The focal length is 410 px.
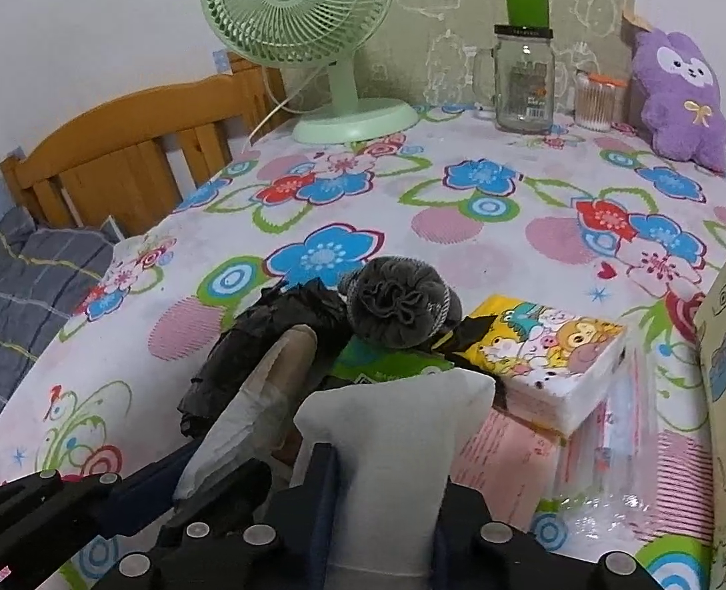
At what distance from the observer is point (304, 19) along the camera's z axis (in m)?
0.356

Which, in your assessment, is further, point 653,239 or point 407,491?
point 653,239

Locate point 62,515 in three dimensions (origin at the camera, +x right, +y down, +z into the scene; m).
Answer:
(-0.095, 0.063, 0.088)

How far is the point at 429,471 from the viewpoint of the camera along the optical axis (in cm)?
8.7

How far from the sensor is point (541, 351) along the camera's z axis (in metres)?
0.147

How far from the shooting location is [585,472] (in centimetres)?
12.9

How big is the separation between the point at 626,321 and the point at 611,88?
0.395 metres

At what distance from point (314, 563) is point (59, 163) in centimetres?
111.9

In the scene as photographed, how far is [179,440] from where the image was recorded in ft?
0.597

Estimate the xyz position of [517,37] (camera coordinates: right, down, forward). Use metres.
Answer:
(0.170, -0.304, 0.381)

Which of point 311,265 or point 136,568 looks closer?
point 136,568

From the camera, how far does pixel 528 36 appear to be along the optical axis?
375mm

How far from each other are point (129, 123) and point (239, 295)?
0.678 meters

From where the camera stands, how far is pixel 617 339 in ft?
0.443

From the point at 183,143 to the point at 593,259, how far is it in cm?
73.3

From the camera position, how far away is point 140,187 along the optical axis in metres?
0.795

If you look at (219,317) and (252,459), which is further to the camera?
(219,317)
